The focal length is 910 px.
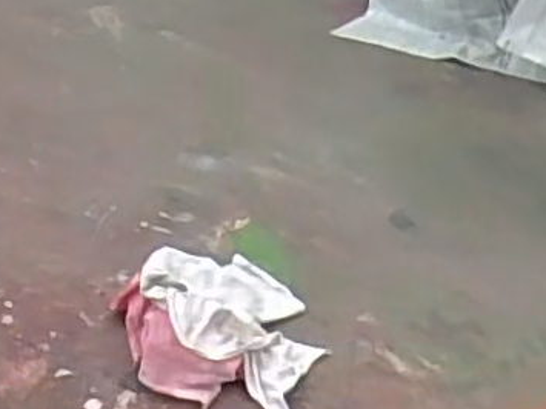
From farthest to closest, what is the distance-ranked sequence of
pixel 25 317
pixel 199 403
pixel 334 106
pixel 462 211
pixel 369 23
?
pixel 369 23
pixel 334 106
pixel 462 211
pixel 25 317
pixel 199 403

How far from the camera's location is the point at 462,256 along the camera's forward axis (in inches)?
45.97

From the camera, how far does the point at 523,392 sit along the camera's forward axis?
925mm

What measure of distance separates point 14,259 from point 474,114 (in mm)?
801

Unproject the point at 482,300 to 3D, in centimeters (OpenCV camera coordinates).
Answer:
(24.4, 11.2, 108.6)

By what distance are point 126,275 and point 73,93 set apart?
1.980 ft

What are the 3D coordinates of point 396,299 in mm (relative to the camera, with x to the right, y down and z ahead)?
(143, 110, 1078)

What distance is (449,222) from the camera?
1250 millimetres

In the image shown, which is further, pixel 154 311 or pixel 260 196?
pixel 260 196

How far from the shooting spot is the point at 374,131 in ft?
4.91

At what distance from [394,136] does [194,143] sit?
324 mm

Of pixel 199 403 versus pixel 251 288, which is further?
pixel 251 288

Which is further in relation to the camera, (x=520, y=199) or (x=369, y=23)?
(x=369, y=23)

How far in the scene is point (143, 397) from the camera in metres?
0.94

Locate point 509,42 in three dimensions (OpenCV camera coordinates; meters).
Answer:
(0.420, -0.289, 1.645)

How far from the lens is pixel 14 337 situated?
40.92 inches

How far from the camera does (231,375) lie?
93.9cm

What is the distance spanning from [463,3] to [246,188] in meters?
0.67

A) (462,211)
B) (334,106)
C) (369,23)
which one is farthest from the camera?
(369,23)

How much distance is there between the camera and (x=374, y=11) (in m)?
1.89

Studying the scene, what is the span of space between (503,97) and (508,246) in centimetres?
50.6

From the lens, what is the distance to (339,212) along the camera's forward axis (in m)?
1.25

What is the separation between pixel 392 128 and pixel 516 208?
0.29m
